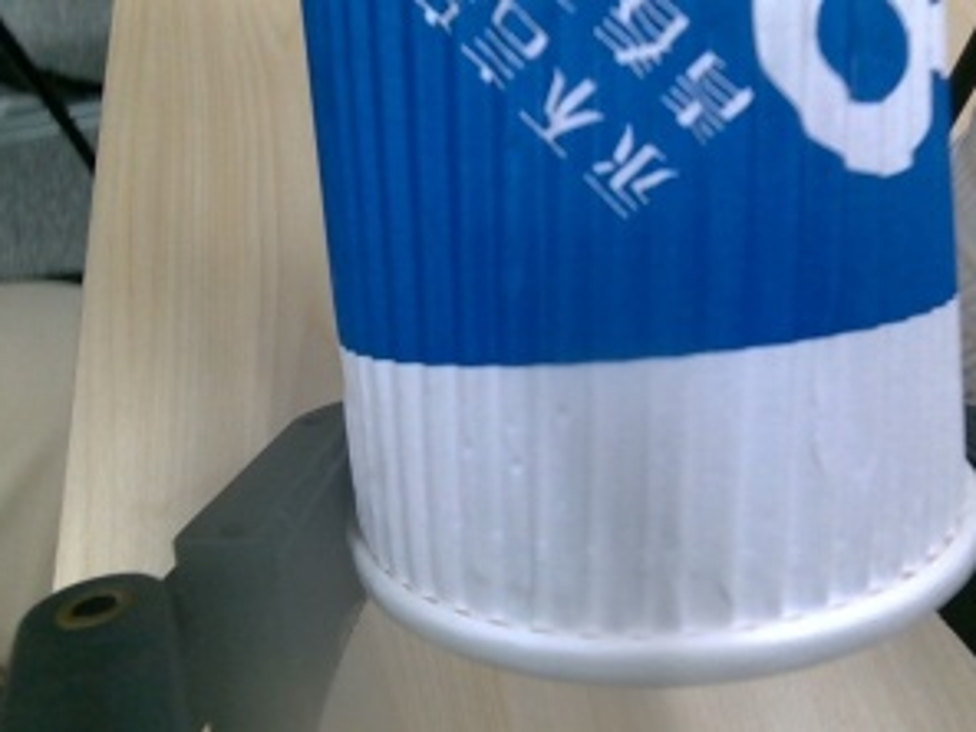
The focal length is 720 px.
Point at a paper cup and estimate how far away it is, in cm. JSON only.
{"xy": [638, 222], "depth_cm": 5.5}
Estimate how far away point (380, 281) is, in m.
0.063
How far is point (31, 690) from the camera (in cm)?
5.5
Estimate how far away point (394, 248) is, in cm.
6.1
